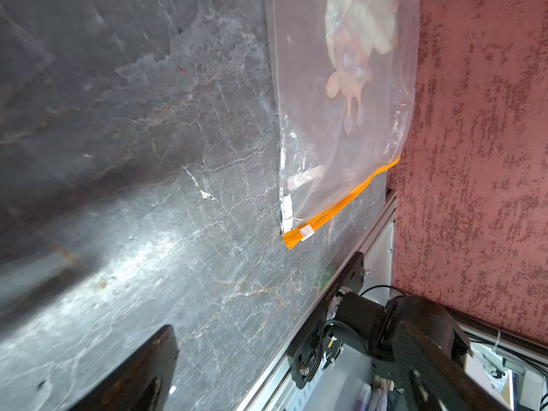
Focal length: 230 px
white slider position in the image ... (x=306, y=231)
